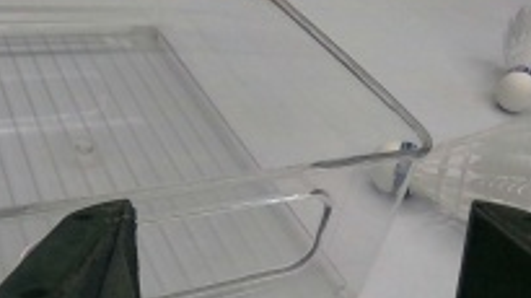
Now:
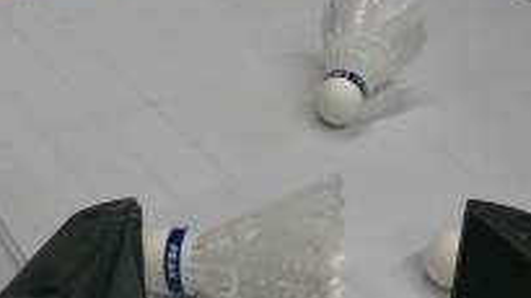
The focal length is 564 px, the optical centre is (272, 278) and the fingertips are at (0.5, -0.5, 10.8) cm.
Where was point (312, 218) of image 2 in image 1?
[523, 154]
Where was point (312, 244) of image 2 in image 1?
[523, 174]
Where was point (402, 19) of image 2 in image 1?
out of view
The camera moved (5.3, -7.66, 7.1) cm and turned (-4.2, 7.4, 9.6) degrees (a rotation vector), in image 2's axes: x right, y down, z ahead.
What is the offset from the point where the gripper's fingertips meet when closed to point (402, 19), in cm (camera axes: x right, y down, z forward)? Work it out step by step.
In image 1: out of view, so can't triangulate
Estimated depth ~ 31.6 cm
Right of the camera = (x - centre x) * depth / focal length = (402 - 272) * 31.6 / 564 = 7.3 cm
Down from the camera = (y - centre y) * depth / focal length = (19 - 278) * 31.6 / 564 = -14.5 cm
From the fingertips = (right, down, depth) - fingertips = (7.3, -14.5, 31.6) - (0.5, -0.5, 10.8) = (6.8, -14.0, 20.8) cm
If I closed now, would that point be between the fingertips? no
